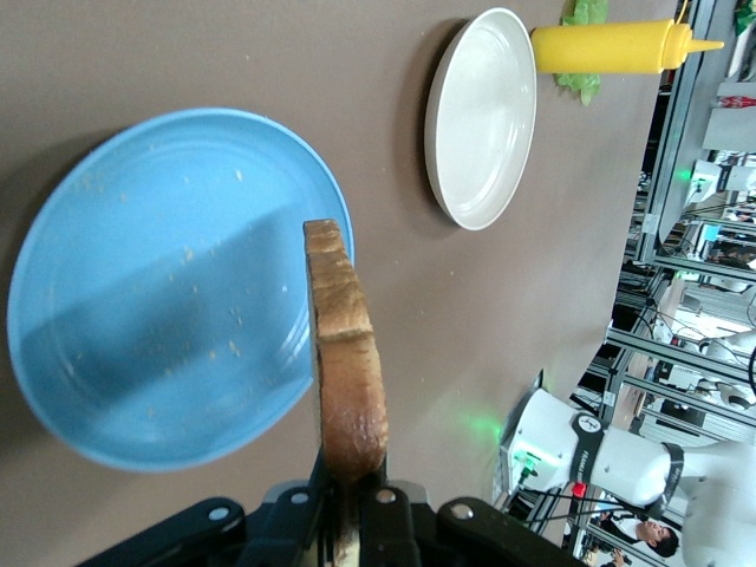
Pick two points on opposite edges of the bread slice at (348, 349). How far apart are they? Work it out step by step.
Physical size ≈ 1.8 cm
Edges: (313, 354), (374, 347)
Size in the image = sqrt((374 - 313)^2 + (354 - 347)^2) = 61 px
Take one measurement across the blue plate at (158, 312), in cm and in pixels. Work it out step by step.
Physical size ≈ 19.2 cm
Edges: (116, 466), (234, 109)
Size in the image = sqrt((234 - 116)^2 + (466 - 109)^2) = 376 px
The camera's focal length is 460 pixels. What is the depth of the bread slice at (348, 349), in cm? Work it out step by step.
Distance = focal length * physical size / size in the image = 460 * 1.8 / 61 = 13.6 cm
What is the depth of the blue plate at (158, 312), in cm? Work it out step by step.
Distance = focal length * physical size / size in the image = 460 * 19.2 / 376 = 23.5 cm
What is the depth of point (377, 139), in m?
0.36
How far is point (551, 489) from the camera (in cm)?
93.0
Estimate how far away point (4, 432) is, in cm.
21.1
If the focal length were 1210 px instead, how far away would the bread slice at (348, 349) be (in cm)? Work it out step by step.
Distance = focal length * physical size / size in the image = 1210 * 1.8 / 61 = 35.7 cm
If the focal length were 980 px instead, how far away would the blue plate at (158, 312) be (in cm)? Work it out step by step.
Distance = focal length * physical size / size in the image = 980 * 19.2 / 376 = 50.0 cm
